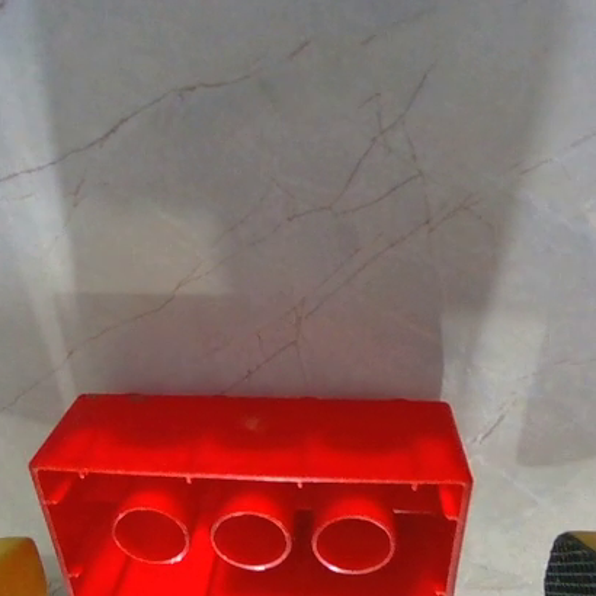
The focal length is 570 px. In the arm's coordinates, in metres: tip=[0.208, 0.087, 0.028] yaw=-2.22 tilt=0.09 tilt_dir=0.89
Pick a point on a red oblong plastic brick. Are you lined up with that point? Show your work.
Red oblong plastic brick: pixel (301, 508)
Spot straight below the gripper: (296, 563)
Error right in the image ≈ 0.001 m
Error up in the image ≈ 0.010 m
Image right, in the arm's axes = (cos(yaw), sin(yaw)) = (cos(-2.22), sin(-2.22)) = (-0.605, -0.797)
Image up, in the arm's axes = (-sin(yaw), cos(yaw)) = (0.797, -0.605)
Move = error right · image right + error up · image up = 0.001 · (-0.605, -0.797) + 0.010 · (0.797, -0.605) = (0.007, -0.007) m
New position = tip + move = (0.208, 0.087) + (0.007, -0.007) = (0.215, 0.080) m
Length of the move = √(0.007² + (-0.007)²) = 0.010 m
Lined up (within 0.02 m)? 0.010 < 0.02, so yes
